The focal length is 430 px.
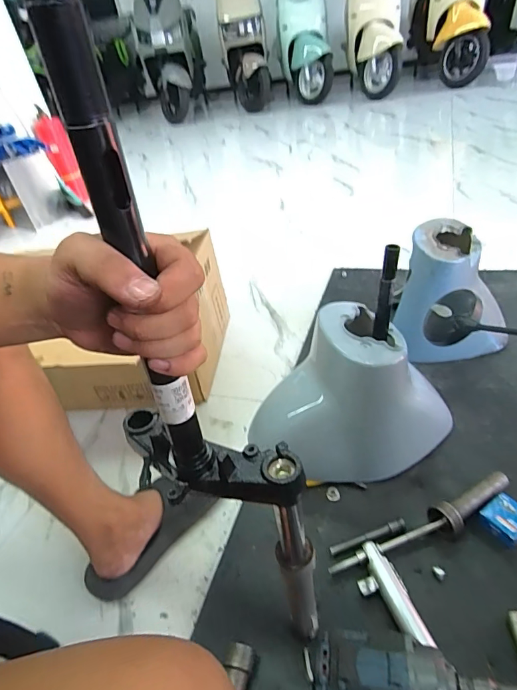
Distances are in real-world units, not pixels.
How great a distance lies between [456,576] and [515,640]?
10.4cm

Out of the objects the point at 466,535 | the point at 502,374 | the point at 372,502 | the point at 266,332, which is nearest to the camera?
the point at 466,535

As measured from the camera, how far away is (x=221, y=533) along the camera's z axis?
0.753 m

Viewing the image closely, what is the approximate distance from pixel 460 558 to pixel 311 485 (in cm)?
26.6

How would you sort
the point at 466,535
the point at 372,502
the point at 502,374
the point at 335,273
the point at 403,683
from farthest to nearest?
the point at 335,273 > the point at 502,374 > the point at 372,502 > the point at 466,535 > the point at 403,683

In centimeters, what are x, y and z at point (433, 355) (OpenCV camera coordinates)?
(41.0, 2.8, 99.3)

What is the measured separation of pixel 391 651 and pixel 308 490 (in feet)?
1.461

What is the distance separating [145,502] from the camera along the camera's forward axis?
2.331ft

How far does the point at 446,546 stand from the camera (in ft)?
2.155

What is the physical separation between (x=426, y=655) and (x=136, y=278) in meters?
0.382

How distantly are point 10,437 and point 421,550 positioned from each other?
24.73 inches

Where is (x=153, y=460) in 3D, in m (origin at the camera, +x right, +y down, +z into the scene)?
(-0.100, 0.111, 0.405)

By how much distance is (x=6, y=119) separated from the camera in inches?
80.94

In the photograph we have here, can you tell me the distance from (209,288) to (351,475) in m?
0.611

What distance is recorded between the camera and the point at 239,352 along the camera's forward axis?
46.66 inches

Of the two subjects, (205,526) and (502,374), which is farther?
(502,374)

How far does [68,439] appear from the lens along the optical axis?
0.623 m

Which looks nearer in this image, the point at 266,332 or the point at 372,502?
the point at 372,502

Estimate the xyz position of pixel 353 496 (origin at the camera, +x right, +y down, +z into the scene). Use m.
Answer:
(0.172, 0.277, 0.761)

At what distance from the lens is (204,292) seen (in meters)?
1.074

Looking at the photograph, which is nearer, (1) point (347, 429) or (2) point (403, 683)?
(2) point (403, 683)

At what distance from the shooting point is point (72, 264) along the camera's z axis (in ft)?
0.829

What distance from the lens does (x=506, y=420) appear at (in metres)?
0.847
